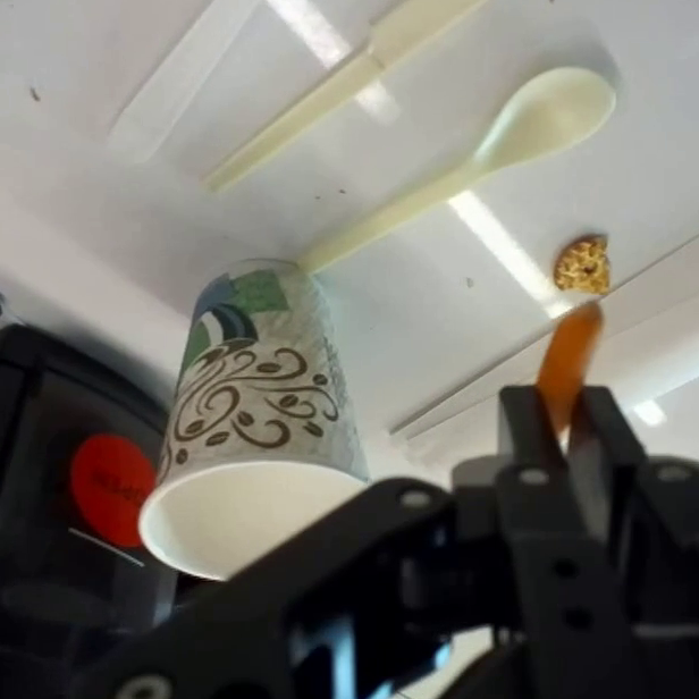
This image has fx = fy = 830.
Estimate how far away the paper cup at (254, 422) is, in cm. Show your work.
Real size ~ 7.3 cm
Edges: (174, 401), (363, 451)
Size in the image = sqrt((363 - 174)**2 + (451 - 401)**2) = 196 px
Depth = focal length * real size / size in the image = 830 * 7.3 / 196 = 30.9 cm
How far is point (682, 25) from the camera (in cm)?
29.7
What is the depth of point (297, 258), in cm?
35.8
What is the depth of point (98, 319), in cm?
37.0
